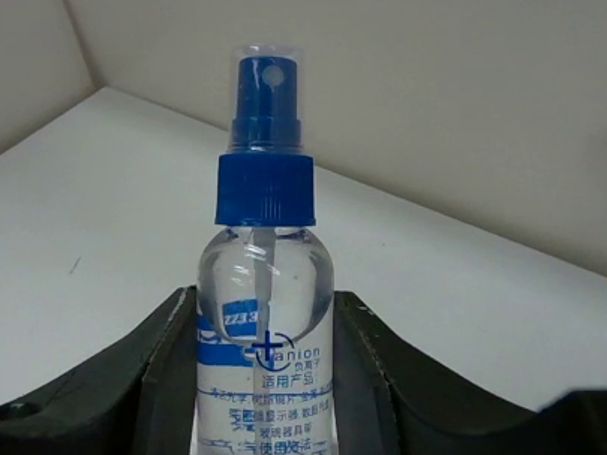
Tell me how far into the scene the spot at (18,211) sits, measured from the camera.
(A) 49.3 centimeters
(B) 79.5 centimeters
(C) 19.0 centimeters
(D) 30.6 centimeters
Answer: A
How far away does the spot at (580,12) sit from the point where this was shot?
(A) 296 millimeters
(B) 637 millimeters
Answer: A
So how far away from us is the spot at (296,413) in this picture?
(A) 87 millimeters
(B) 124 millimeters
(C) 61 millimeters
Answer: B
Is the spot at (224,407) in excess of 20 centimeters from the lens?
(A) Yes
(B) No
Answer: B
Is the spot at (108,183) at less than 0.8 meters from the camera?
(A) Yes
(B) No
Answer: A
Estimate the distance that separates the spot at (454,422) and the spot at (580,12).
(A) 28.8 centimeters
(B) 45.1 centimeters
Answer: A
